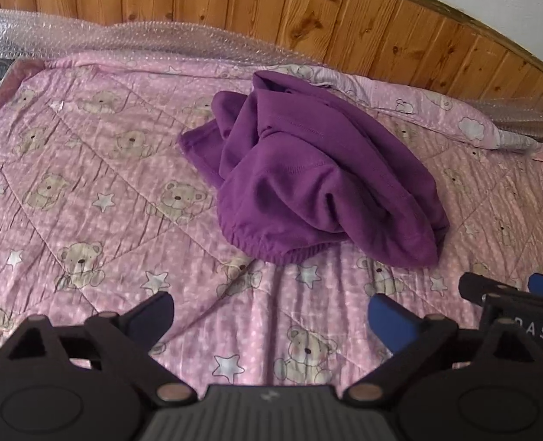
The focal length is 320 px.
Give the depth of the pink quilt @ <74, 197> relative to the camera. 33 centimetres
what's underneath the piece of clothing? a pink quilt with bears and stars
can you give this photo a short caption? a rumpled purple garment lies on a pink teddy bear quilt in front of a robot gripper.
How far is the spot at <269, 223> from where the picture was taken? 29 centimetres
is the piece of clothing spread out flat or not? no, it's loosely folded and bunched up
